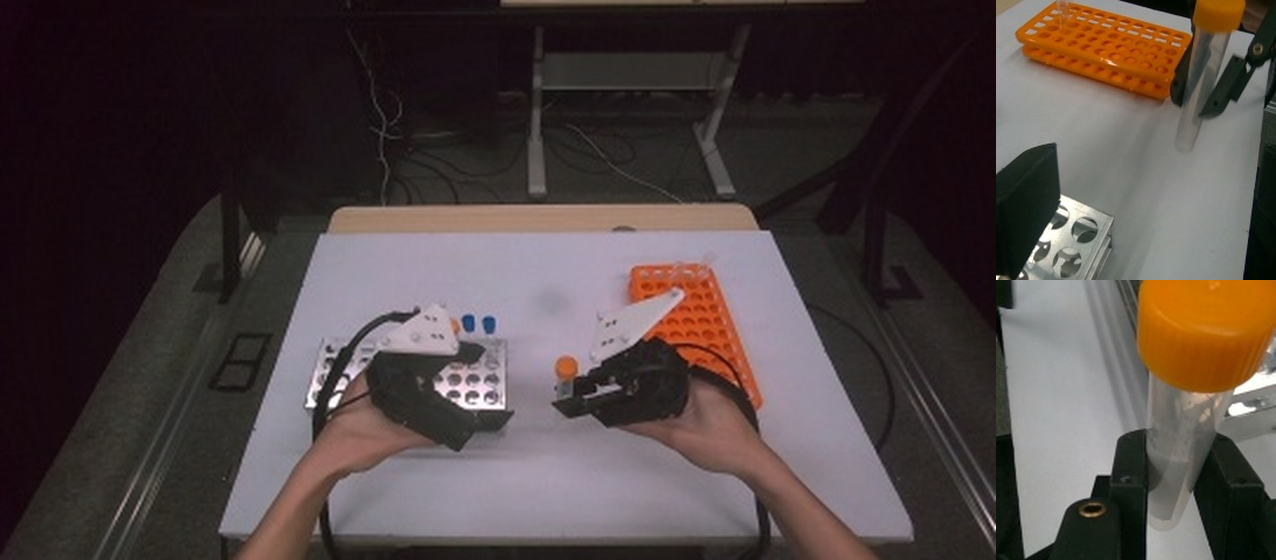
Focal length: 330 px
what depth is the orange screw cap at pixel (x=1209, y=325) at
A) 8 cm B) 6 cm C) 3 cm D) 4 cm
D
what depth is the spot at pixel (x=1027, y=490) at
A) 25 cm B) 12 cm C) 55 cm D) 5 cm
A
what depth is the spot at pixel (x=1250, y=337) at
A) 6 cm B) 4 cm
B
